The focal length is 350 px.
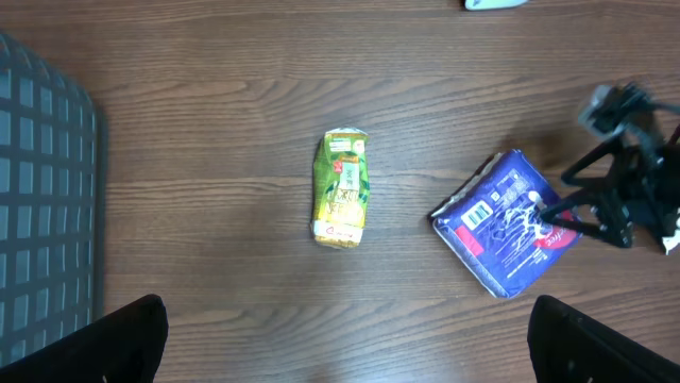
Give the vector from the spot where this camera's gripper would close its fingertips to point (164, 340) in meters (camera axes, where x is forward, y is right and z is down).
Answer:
(0.000, -0.048, 0.008)

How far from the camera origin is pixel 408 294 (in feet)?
1.425

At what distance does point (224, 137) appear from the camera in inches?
17.03

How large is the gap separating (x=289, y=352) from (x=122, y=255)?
23.7cm

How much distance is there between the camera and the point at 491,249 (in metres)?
0.380

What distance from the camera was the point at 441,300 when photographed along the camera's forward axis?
0.436 metres

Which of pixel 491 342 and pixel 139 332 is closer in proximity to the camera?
pixel 139 332

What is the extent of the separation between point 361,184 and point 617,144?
264 millimetres

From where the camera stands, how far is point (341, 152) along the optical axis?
0.393m

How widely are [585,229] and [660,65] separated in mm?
308

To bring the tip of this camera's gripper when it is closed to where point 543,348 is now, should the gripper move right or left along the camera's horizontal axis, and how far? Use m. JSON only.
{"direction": "right", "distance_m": 0.049}

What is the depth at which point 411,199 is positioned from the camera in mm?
439

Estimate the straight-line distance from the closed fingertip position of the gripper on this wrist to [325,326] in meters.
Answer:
0.358

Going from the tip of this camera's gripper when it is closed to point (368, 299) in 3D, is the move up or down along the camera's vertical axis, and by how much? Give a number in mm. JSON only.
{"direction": "down", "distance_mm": 100}

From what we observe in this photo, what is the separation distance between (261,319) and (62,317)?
0.203m

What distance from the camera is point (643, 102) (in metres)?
0.299

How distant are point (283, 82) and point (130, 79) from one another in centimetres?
19.2

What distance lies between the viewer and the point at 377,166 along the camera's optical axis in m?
0.439

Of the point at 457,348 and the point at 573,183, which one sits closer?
the point at 573,183

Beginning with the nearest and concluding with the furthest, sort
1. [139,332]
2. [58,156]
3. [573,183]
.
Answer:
[139,332] < [58,156] < [573,183]

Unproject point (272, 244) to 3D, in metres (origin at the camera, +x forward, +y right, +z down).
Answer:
(0.429, -0.085, 0.064)

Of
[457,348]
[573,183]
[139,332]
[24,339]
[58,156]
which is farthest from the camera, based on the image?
[457,348]

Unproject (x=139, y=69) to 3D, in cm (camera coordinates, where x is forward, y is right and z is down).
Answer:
(43.2, -25.4, -15.5)

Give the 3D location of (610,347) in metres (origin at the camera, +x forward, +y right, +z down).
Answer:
(0.064, 0.051, 0.029)

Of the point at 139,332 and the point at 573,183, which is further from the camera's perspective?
the point at 573,183

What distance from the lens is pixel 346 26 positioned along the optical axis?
0.446 metres

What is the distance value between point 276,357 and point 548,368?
399 mm
